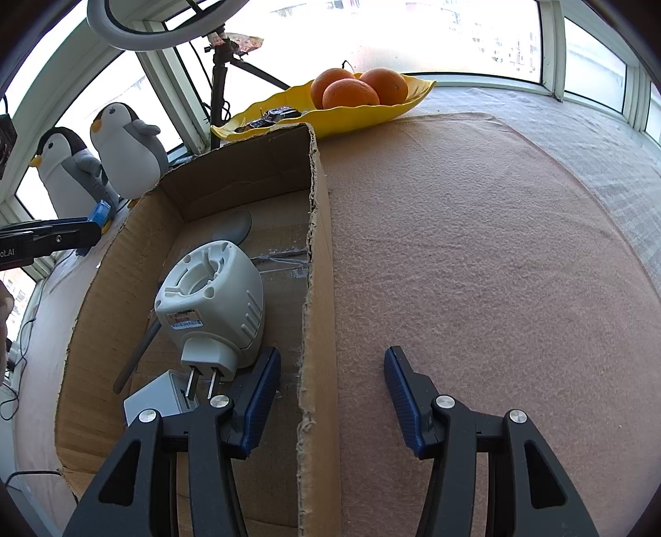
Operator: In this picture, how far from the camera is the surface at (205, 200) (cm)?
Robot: 22.0
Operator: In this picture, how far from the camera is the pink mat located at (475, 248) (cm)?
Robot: 14.9
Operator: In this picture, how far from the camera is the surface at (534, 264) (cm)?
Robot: 13.1
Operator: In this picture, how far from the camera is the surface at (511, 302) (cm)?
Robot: 12.3
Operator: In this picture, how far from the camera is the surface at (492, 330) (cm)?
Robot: 11.8
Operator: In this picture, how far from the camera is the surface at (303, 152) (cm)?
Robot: 18.5
